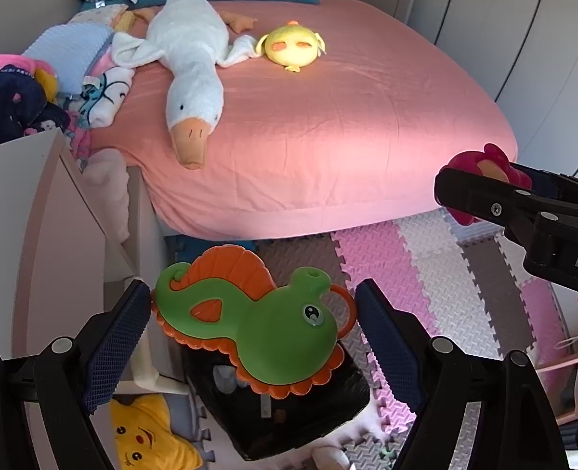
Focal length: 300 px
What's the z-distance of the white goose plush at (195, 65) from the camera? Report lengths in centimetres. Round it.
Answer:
Roughly 61 cm.
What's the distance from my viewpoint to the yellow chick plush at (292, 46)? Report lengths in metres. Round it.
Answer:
Roughly 0.79 m.
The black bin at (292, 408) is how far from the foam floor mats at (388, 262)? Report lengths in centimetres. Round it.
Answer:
Roughly 60 cm.
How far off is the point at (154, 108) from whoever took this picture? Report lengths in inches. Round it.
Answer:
Roughly 25 in.
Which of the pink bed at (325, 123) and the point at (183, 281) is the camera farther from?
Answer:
The pink bed at (325, 123).
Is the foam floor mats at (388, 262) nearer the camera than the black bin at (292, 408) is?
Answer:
No.
